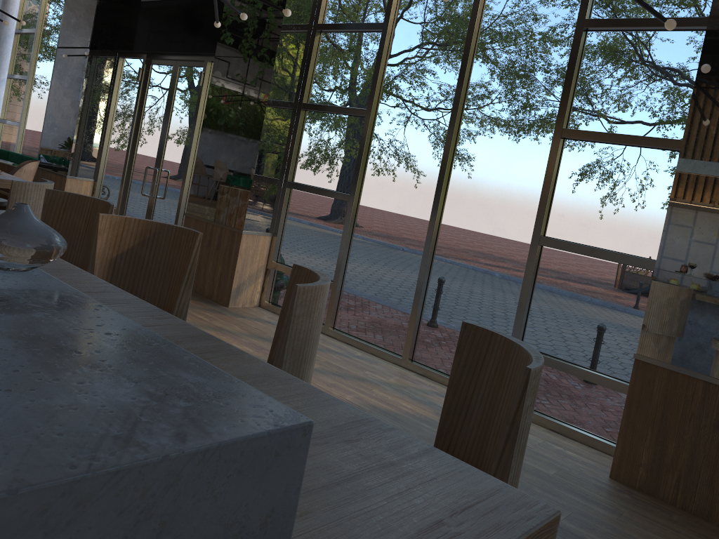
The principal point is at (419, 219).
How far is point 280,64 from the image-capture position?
6.15m

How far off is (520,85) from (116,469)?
4.71m

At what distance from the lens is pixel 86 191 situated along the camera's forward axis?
28.9ft

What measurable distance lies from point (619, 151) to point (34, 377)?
13.8ft

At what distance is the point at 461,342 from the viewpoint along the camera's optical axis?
1.87m

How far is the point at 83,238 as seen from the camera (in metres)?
3.28

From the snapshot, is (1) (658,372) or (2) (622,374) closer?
(1) (658,372)

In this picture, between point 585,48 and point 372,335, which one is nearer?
point 585,48

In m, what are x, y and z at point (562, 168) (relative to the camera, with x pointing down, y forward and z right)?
(-0.38, 4.65, 1.07)

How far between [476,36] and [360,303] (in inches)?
101

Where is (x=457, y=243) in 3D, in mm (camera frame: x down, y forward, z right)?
(194, 5151, 318)

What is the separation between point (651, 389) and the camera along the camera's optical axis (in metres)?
3.70

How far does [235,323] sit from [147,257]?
2.96 metres

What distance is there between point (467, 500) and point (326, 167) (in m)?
5.44

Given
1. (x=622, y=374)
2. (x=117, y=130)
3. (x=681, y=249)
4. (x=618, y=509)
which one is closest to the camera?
(x=618, y=509)

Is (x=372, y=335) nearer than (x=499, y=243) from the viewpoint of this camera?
No

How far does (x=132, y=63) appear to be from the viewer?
28.4 ft

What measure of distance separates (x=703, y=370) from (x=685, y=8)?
2386mm

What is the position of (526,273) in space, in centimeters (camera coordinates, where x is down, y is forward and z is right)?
(40, 468, 81)

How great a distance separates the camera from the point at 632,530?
3.18 m

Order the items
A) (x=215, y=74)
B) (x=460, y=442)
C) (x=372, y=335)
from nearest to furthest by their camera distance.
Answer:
(x=460, y=442) → (x=372, y=335) → (x=215, y=74)

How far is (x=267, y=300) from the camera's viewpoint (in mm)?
6476

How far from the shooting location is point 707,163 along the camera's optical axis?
363 centimetres
